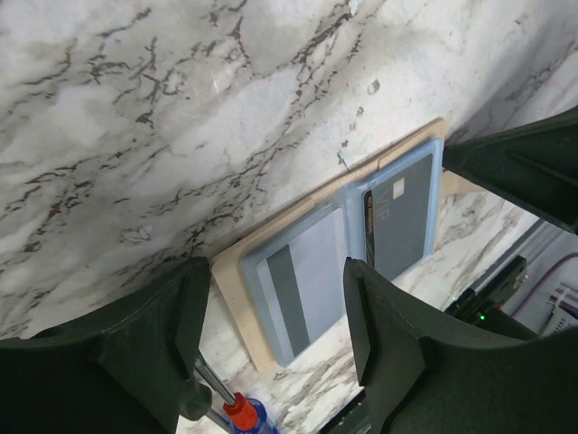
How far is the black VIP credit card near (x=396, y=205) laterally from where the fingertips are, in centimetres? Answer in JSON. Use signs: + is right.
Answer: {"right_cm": 6.7}
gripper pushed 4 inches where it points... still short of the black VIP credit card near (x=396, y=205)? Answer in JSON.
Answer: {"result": false}
